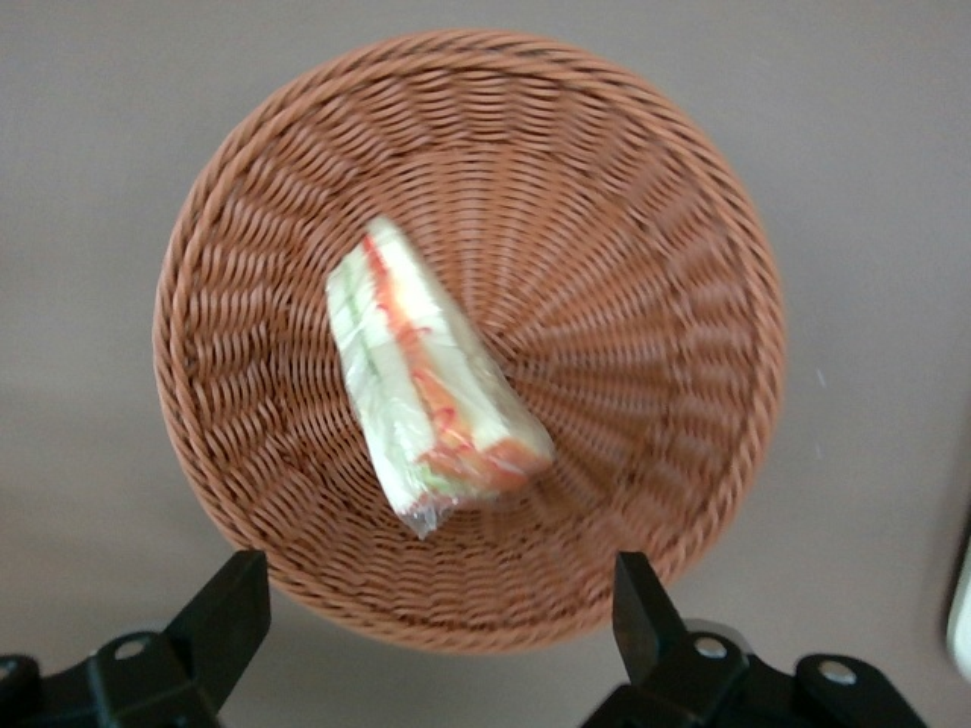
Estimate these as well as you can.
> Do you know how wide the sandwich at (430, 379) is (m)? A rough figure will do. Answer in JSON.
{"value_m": 0.06}
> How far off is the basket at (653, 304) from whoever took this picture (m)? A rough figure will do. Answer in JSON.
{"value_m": 0.31}
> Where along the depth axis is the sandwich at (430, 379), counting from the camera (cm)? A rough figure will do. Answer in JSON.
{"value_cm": 22}
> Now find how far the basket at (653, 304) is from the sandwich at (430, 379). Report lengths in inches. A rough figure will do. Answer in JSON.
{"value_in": 6}
